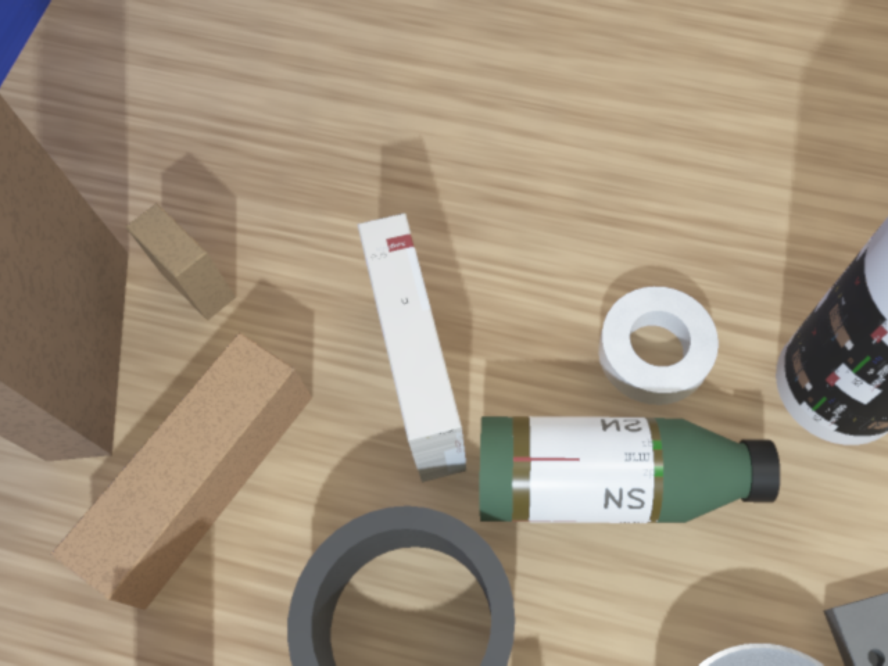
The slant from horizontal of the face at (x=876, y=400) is 90°.
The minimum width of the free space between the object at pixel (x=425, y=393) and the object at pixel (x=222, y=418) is 1.8 in.
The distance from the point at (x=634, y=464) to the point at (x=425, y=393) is 3.9 in.
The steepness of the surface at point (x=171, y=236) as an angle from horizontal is 0°.
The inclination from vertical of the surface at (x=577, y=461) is 84°.
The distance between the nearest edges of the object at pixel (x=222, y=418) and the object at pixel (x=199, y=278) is 1.6 in.
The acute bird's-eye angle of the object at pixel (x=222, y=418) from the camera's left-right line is 55°.
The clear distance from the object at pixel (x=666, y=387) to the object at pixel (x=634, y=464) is 0.7 in.
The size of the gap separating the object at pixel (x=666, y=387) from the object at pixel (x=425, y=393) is 3.3 in.
